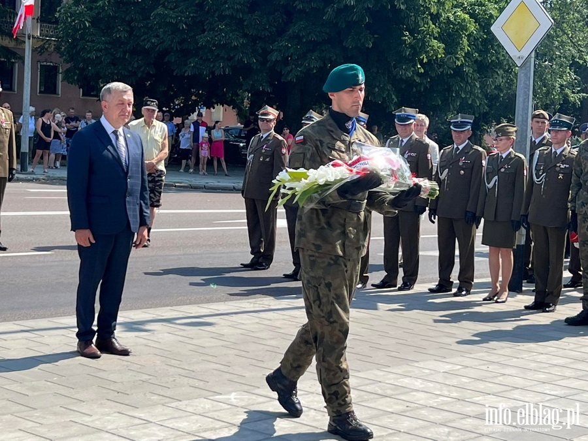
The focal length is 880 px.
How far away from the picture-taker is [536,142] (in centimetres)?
1178

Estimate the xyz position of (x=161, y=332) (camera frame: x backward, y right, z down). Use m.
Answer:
(-7.80, -1.17, 0.99)

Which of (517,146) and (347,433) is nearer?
(347,433)

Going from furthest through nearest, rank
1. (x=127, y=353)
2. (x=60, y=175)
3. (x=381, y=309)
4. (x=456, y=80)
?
(x=456, y=80) → (x=60, y=175) → (x=381, y=309) → (x=127, y=353)

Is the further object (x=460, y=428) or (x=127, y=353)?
(x=127, y=353)

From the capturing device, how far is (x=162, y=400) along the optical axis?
5754mm

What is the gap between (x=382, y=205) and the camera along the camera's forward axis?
546cm

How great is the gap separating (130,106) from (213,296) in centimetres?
355

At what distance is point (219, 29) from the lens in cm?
3030

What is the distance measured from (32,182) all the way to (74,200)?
19368 mm

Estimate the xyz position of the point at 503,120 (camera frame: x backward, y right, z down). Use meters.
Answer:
(-43.78, 10.36, -4.95)

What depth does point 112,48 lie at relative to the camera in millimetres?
31844

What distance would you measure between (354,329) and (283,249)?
20.9ft

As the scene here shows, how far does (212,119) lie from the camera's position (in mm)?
67062

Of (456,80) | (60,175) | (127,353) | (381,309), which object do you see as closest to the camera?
(127,353)

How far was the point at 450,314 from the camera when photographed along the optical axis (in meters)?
9.46

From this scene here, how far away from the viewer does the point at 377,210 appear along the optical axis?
18.2 feet

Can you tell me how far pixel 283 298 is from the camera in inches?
394

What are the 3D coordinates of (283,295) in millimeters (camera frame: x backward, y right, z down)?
(-10312, -118, 876)

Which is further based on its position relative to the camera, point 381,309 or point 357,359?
point 381,309

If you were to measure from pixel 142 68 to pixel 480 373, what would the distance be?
87.9ft

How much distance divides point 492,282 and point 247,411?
5.69 m

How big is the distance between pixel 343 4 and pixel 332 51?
5.35 feet
